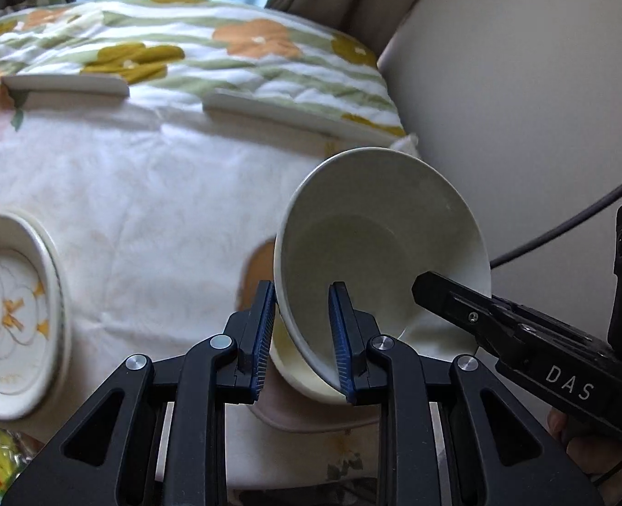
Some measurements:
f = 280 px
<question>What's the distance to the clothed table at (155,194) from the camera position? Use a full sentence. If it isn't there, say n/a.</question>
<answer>Judging by eye, the clothed table at (155,194) is 231 millimetres from the camera.</answer>
